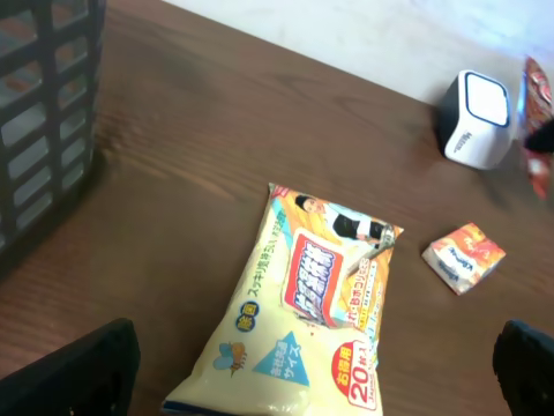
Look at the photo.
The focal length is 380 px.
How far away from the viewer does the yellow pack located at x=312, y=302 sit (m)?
0.251 m
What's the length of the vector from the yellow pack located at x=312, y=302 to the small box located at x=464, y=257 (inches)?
7.2 in
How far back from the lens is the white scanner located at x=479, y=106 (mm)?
480 mm
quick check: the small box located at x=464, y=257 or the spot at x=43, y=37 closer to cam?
The spot at x=43, y=37
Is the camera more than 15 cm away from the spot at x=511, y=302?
Yes
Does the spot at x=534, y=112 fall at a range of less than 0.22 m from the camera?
No
